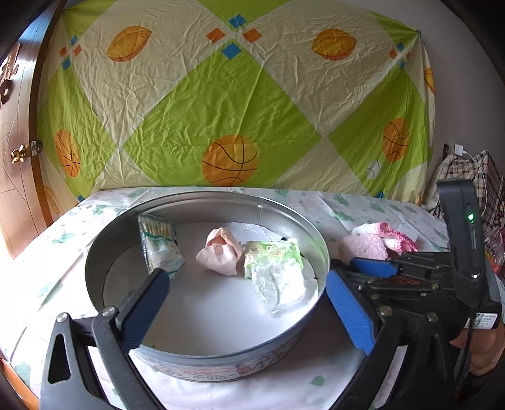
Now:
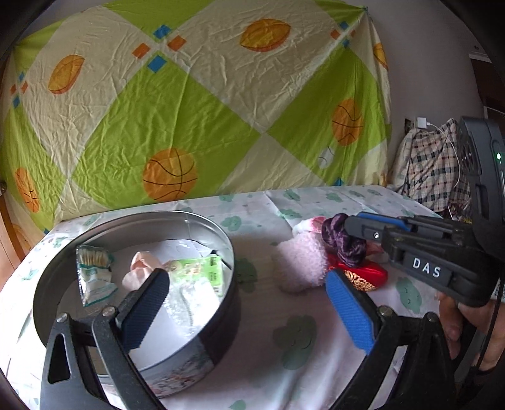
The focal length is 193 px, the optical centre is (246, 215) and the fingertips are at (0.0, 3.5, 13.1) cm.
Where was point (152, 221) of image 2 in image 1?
[222, 201]
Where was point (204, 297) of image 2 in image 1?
[293, 277]
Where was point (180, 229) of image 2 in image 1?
[249, 213]
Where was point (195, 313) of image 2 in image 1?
[283, 291]
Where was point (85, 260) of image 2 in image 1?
[149, 229]
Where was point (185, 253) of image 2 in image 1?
[254, 237]
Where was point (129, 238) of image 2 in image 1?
[193, 215]
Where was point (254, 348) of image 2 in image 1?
[327, 328]
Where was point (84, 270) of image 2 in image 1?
[151, 239]
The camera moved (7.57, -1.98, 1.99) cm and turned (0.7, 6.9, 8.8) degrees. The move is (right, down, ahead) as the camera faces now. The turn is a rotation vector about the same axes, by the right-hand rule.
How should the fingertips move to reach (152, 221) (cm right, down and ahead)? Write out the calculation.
In image 1: (222, 201)
Lens distortion: too large to triangulate
Estimated depth ≈ 29.7 cm
Right of the camera ≈ -15.7 cm
Down from the camera ≈ 1.0 cm
From the fingertips = (right, down, depth) - fingertips = (-15.7, 1.0, 29.7) - (0.0, 3.5, 13.1) = (-15.7, -2.5, 16.6) cm
Between the fingers? no
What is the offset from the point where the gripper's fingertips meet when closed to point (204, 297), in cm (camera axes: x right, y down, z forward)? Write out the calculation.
In image 1: (293, 277)
Lens distortion: too large to triangulate
Estimated depth ≈ 17.2 cm
Right of the camera ≈ -4.1 cm
Down from the camera ≈ 7.9 cm
From the fingertips = (right, down, depth) - fingertips = (-4.1, 7.9, 17.2) - (0.0, 3.5, 13.1) = (-4.1, 4.4, 4.1) cm
Between the fingers? no
